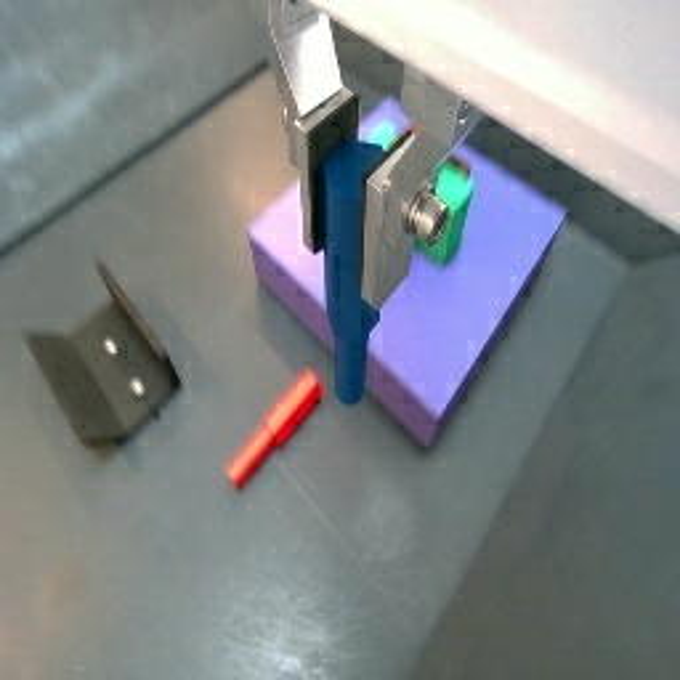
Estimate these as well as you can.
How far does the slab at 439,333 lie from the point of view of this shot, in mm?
361 mm
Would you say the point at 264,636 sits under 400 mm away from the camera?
Yes
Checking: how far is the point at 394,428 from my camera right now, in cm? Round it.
38 cm
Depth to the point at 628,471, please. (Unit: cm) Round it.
29 cm
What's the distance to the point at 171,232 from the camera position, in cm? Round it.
49 cm
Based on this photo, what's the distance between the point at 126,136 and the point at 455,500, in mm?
521 mm
